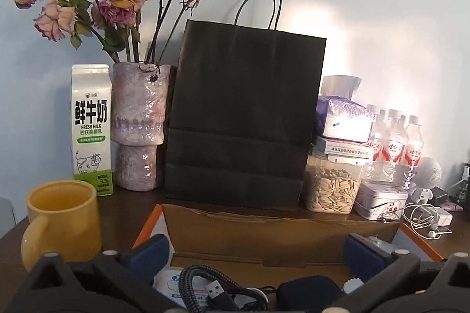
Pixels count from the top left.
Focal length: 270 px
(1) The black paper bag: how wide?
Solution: About 0.249 m
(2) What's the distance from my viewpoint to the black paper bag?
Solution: About 0.457 m
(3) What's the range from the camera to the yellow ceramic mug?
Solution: About 0.224 m
